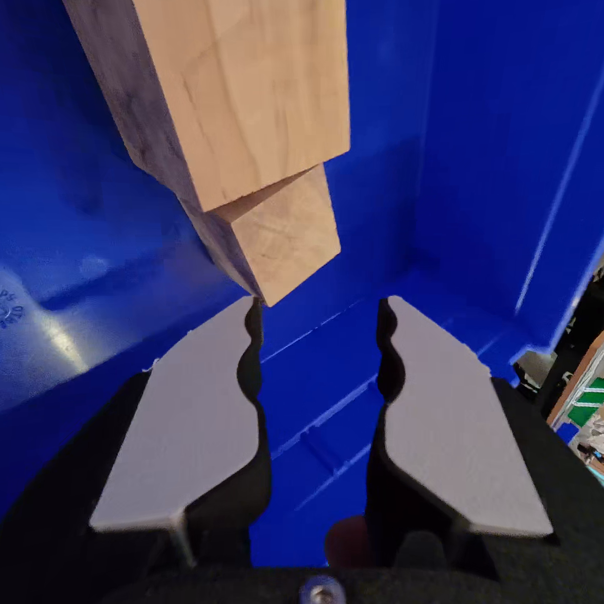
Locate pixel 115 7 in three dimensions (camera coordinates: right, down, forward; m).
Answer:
(-0.036, -0.057, 0.083)

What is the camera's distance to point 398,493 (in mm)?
66

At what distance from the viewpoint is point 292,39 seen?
0.095 metres

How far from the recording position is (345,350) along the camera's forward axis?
22.3cm

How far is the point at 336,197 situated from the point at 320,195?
0.068m

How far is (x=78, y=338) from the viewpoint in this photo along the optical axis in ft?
0.494

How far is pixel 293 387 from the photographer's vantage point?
0.208 m

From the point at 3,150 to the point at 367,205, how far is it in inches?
6.09

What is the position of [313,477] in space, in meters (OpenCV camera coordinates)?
(0.006, 0.083, 0.174)

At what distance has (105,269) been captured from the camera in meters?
0.145

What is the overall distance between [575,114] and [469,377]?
0.136 m

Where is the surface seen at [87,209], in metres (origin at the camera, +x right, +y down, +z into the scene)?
(-0.069, -0.029, 0.133)

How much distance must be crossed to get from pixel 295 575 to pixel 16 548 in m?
0.042

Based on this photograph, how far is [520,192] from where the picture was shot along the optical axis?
18.8 cm

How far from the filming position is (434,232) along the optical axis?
241 mm

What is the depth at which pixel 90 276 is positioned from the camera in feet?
0.470
